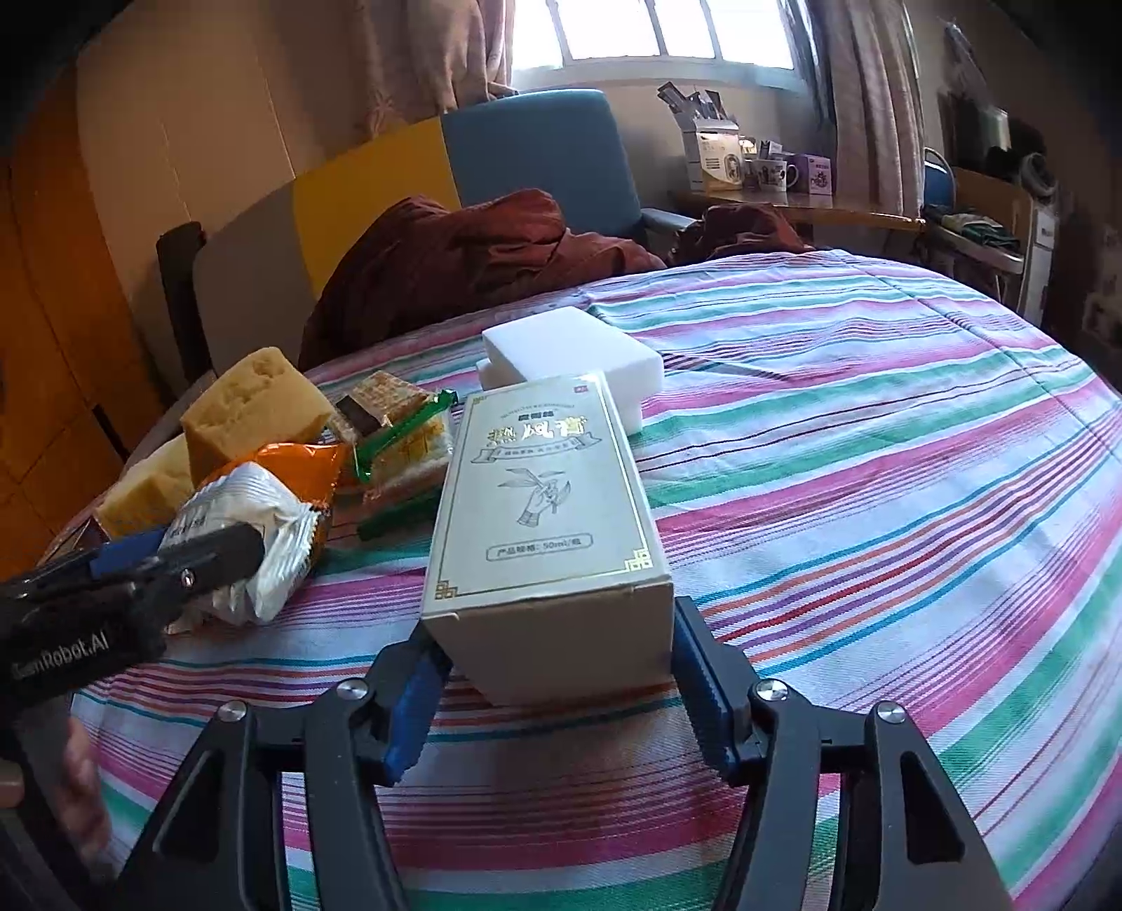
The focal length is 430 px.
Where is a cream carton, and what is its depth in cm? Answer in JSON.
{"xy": [547, 580], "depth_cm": 8.1}
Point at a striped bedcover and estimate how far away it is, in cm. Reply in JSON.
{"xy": [882, 476], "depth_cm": 14.1}
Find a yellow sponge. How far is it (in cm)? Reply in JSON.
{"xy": [263, 400], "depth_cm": 17.3}
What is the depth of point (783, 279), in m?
0.324
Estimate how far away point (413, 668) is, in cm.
7.9
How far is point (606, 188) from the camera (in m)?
0.727
